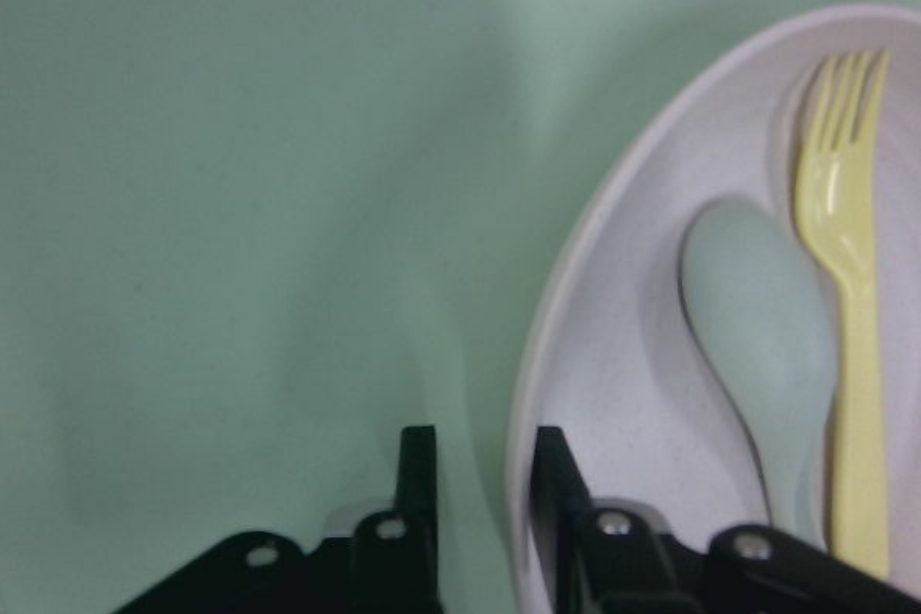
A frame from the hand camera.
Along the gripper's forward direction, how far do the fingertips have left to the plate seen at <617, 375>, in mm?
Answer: About 20 millimetres along the axis.
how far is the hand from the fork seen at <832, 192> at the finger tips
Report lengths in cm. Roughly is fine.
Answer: The fingertips are 11 centimetres from the fork seen at <832, 192>.
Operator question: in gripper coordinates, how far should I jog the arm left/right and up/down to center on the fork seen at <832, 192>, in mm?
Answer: The sideways and vertical offset from the gripper's axis to the fork seen at <832, 192> is 89 millimetres right and 58 millimetres up.
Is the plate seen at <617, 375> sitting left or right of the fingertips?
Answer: I'd say right.
